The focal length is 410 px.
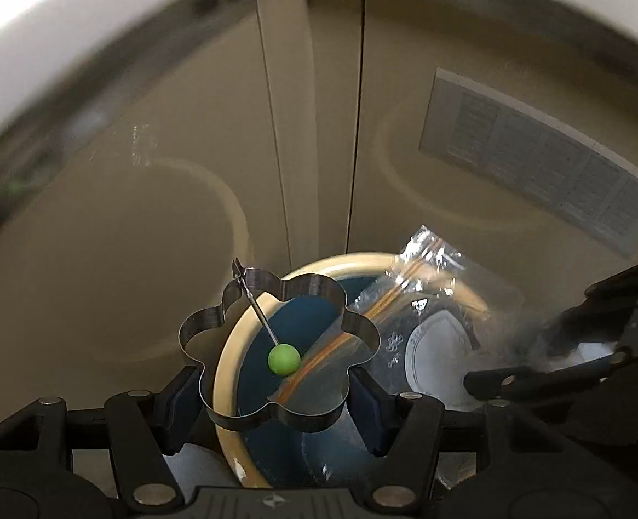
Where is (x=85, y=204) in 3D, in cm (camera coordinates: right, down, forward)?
(-11.6, -2.9, 17.9)

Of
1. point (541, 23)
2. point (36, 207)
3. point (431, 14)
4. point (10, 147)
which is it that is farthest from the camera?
point (431, 14)

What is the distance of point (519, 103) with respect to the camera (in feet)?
0.877

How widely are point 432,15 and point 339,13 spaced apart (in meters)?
0.075

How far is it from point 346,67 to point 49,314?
29.1 centimetres

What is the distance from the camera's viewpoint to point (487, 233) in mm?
391

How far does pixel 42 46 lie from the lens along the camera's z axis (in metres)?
0.113

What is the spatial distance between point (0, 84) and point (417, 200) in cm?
37.4

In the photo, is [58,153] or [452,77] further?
[452,77]

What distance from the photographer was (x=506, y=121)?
28.5 cm

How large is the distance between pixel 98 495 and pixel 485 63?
0.317 m

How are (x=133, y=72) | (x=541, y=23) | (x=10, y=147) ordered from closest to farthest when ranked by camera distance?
(x=10, y=147) < (x=133, y=72) < (x=541, y=23)

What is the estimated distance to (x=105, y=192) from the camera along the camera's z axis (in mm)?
189

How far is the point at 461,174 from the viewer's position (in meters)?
0.354

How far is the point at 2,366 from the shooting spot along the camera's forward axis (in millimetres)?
156

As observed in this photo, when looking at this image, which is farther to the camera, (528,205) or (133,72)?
(528,205)

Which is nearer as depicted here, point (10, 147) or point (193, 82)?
point (10, 147)

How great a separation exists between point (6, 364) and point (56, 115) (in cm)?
12.7

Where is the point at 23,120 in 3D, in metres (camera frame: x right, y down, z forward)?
(-0.116, -0.058, 0.126)

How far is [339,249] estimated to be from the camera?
0.552 meters

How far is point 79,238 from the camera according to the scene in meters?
0.183

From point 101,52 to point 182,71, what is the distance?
2.42 inches

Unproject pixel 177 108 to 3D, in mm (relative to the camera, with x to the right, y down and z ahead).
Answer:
(-79, -87, 213)
